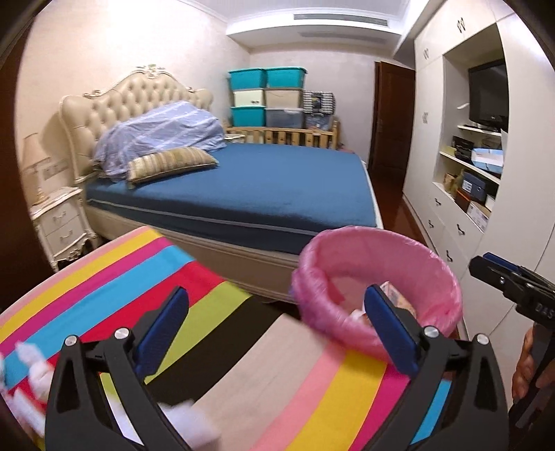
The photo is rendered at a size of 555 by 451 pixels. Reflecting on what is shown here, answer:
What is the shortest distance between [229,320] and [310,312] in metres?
0.09

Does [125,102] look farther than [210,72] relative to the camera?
No

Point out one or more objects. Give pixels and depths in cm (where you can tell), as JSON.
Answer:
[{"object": "blue bed", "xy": [243, 187], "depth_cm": 95.5}, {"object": "striped tablecloth", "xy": [114, 278], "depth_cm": 24.8}, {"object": "nightstand", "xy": [59, 226]}]

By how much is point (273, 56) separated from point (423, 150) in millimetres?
3276

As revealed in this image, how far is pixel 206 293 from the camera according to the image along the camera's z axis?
0.25 m

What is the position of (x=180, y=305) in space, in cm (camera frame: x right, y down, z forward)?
(-5.0, 4.0, 9.8)

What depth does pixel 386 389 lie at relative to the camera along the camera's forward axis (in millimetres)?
139

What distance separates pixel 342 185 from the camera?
3.411ft

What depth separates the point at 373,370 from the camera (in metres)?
0.16

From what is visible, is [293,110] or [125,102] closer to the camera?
[125,102]

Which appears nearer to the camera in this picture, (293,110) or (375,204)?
(375,204)

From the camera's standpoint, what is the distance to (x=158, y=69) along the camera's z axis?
60.80 inches

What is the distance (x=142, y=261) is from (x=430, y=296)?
1.536 ft

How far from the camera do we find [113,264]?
0.27 meters

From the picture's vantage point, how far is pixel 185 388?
0.456ft

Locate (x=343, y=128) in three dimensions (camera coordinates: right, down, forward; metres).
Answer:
(1.188, -1.809, 3.455)

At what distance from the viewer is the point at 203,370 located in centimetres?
15.9

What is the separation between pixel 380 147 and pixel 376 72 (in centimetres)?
141.8
